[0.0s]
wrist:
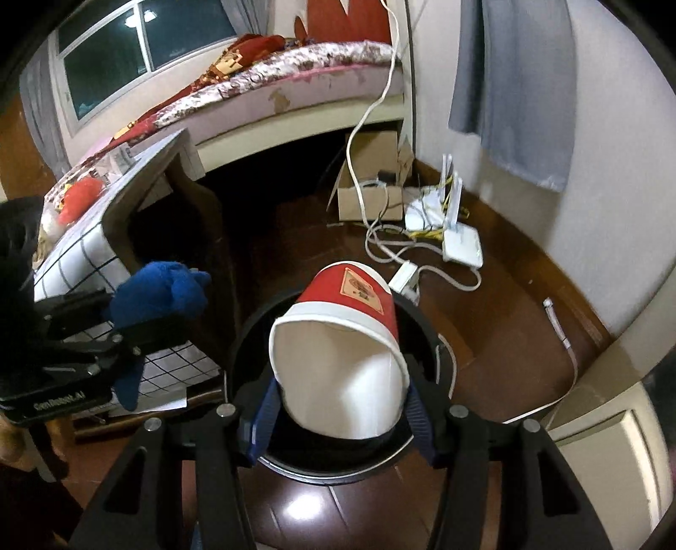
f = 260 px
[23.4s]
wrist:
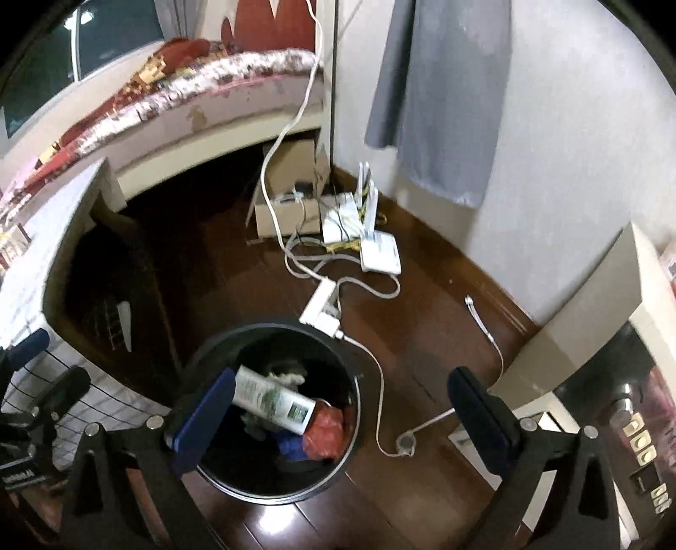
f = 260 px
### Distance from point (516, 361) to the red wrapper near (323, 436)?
Roughly 481 mm

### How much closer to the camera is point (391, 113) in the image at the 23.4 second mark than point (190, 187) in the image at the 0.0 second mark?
114 mm

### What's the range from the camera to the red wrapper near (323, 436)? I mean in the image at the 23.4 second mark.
Roughly 357 mm

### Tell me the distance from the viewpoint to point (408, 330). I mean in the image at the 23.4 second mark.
Roughly 607 mm

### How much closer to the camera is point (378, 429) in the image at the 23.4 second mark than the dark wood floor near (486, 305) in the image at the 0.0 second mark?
79 mm

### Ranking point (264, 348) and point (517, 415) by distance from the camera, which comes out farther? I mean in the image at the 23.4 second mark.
Point (264, 348)

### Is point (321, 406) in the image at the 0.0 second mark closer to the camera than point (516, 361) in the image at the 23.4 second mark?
Yes

